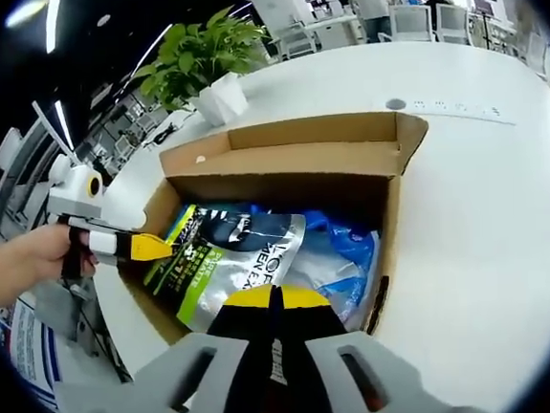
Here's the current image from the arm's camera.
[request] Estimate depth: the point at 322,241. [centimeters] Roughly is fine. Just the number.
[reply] 14
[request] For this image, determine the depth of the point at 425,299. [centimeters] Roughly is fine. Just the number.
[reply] 12
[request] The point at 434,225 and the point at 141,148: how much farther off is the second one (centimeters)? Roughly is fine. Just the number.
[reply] 98
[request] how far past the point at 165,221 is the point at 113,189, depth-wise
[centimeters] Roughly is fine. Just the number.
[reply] 65
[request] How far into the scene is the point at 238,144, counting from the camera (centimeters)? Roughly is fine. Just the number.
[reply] 36
